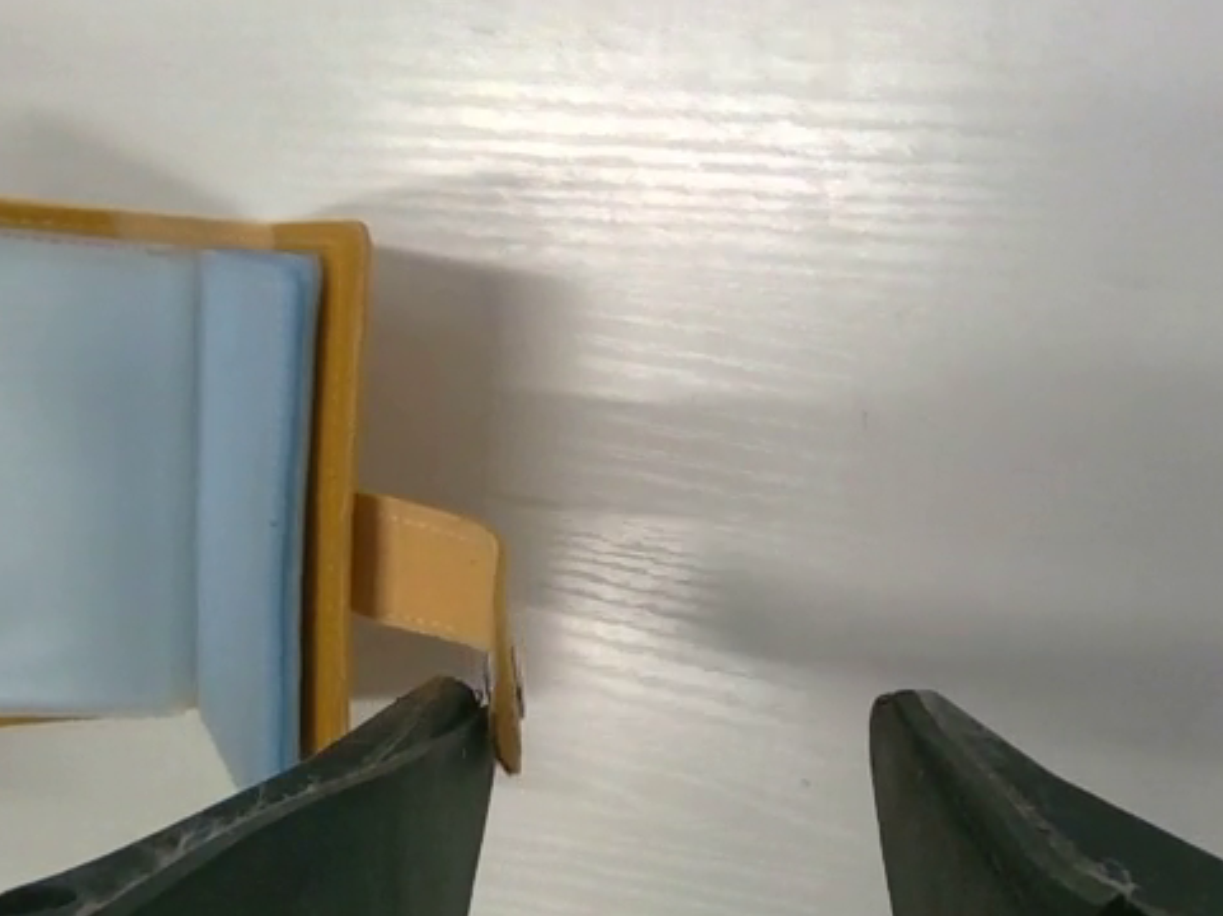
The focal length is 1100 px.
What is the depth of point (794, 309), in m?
0.200
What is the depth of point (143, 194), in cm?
22.3
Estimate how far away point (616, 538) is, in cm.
21.7
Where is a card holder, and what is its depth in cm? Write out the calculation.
Pixel: (41, 382)
Endpoints: (93, 714), (131, 215)
Size in pixels = sqrt((131 - 93)^2 + (714 - 215)^2) = 500 px
Actual size: about 9.2 cm
Distance from the camera = focal length * actual size / size in pixels = 1100 * 9.2 / 500 = 20.2 cm
